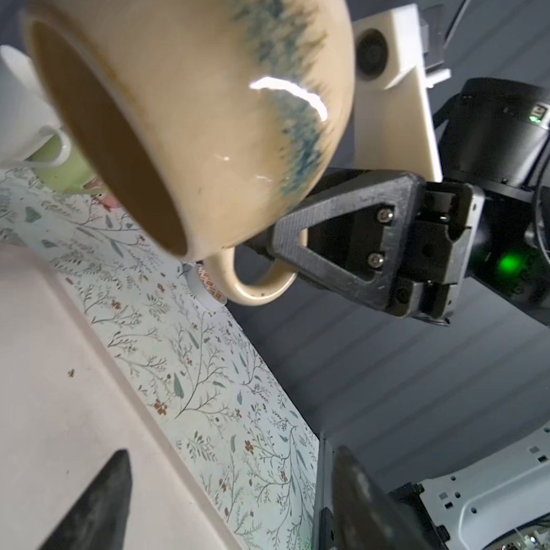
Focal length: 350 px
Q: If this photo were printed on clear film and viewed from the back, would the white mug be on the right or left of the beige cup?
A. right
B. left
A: A
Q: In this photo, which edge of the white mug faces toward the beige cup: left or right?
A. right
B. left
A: A
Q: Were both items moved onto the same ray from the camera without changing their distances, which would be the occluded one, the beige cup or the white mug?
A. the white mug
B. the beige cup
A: A
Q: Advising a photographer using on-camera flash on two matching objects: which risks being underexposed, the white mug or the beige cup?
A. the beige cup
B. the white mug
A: B
